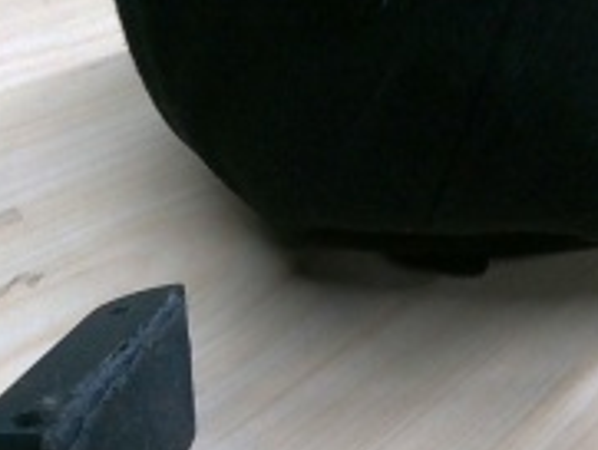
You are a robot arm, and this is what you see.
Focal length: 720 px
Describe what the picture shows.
A large black object that looks like a fabric cap rests on a pale wood-grain surface, with a dark gripper finger at the lower left.

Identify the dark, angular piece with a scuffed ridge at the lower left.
It looks like a finger of the robot's gripper.

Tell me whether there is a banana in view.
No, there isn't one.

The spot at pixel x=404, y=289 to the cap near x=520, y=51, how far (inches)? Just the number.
4.0

